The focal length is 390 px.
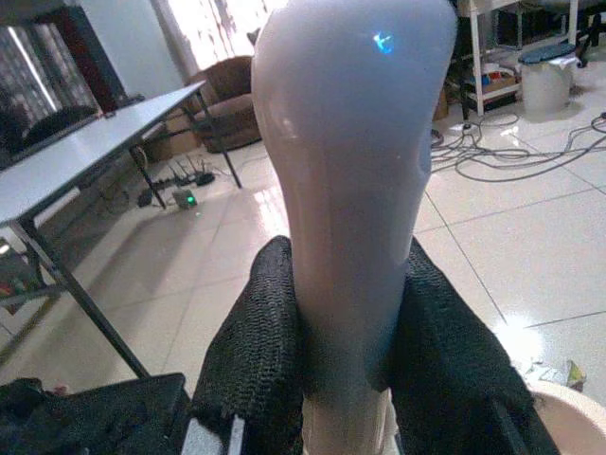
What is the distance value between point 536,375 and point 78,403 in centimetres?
108.9

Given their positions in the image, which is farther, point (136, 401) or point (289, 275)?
point (136, 401)

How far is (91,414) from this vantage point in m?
0.91

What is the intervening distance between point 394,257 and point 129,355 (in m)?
1.19

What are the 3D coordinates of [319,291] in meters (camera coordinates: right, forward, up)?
(0.002, 0.062, -0.010)

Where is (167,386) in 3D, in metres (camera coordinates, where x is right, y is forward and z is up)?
(-0.329, 0.909, -0.372)

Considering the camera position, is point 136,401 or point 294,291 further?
point 136,401

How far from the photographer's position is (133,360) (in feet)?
3.59

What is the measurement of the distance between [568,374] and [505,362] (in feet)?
3.23

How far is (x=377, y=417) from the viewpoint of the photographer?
0.288ft

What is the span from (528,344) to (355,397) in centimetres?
102.6

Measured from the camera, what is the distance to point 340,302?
0.06 metres

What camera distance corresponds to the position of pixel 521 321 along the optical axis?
0.98 meters

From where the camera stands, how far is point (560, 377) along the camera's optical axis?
2.729 ft

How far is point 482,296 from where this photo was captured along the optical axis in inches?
42.73

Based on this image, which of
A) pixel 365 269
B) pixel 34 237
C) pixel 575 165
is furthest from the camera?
pixel 575 165

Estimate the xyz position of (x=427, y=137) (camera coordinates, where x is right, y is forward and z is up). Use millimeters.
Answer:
(21, 66, 15)

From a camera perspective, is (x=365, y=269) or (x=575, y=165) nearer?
(x=365, y=269)

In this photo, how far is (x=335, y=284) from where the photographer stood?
6.0 cm

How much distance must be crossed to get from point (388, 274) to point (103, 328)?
1.12 metres

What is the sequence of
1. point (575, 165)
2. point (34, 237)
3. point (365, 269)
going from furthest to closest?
point (575, 165), point (34, 237), point (365, 269)

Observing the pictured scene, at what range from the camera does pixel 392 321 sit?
69mm
